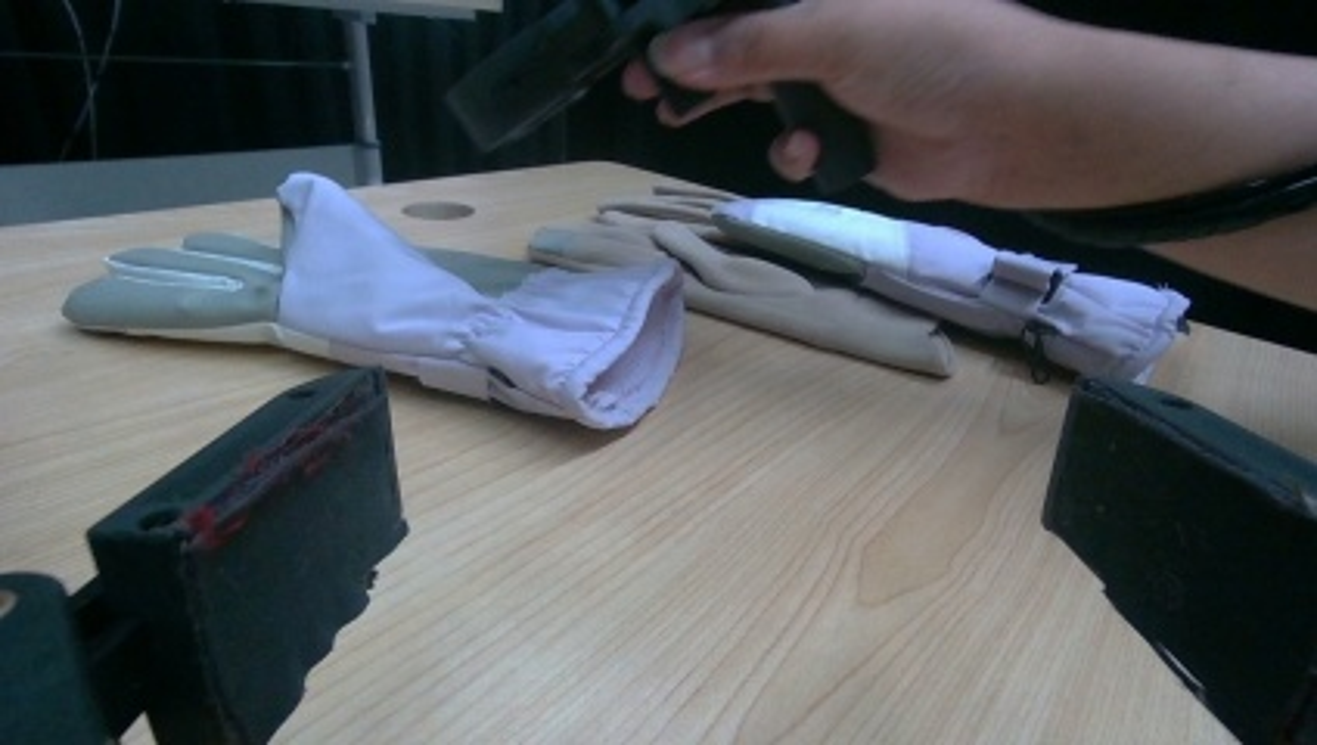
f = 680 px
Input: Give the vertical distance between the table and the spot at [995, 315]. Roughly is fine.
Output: Its height is 0.02 meters.
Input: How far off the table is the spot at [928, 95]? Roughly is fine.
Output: Its height is 0.12 meters.
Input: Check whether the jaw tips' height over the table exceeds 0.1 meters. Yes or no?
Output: no
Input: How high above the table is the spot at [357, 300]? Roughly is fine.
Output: It's 0.03 meters up.
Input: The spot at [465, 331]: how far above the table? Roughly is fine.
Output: Its height is 0.03 meters.
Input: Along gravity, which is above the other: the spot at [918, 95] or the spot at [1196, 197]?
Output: It's the spot at [918, 95].
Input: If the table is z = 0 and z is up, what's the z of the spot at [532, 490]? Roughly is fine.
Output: It's 0.00 meters up.
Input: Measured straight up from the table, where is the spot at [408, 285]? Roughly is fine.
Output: Its height is 0.04 meters.
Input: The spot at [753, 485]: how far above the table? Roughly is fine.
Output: It's 0.00 meters up.
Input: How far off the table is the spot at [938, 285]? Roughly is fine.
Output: Its height is 0.03 meters.
